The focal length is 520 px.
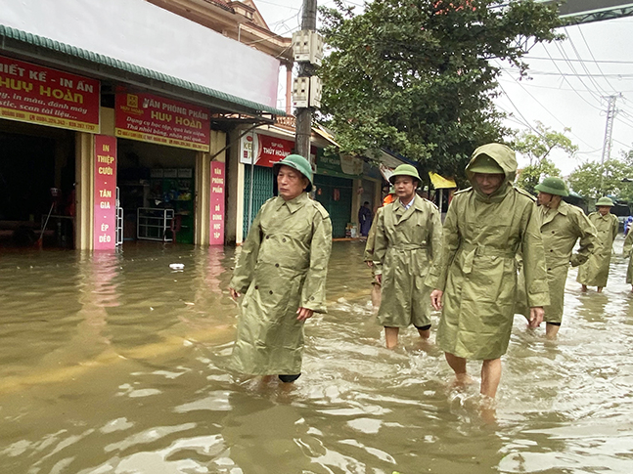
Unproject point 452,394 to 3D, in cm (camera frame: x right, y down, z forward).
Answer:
(98, 114, 376)

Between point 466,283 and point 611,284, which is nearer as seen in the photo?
point 466,283

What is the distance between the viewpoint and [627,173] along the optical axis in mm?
37164

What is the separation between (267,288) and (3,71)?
787 centimetres

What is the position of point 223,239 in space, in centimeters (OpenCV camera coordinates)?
(-253, 8, 1417)

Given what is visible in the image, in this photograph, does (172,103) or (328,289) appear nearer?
(328,289)

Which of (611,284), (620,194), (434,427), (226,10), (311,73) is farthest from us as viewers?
(620,194)

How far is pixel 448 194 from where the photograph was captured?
78.2 feet

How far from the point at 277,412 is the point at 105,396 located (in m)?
1.13

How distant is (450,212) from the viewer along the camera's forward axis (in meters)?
3.61

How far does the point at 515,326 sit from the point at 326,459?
408 centimetres

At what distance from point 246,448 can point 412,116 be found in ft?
40.9

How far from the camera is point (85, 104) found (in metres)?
10.2

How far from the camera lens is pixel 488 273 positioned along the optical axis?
3.37 meters

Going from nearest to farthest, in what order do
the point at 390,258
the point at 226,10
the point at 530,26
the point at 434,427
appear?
the point at 434,427
the point at 390,258
the point at 530,26
the point at 226,10

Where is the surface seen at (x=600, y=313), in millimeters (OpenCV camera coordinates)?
(4003, 1076, 7310)

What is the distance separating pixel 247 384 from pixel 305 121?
16.8 feet

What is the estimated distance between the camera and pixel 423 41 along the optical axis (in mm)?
13039

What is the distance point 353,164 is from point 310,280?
15.6 metres

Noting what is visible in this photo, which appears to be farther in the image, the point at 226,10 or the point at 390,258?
the point at 226,10

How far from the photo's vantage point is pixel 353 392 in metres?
3.75

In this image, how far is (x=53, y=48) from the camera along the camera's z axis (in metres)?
7.77

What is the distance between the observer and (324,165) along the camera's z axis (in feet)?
57.0
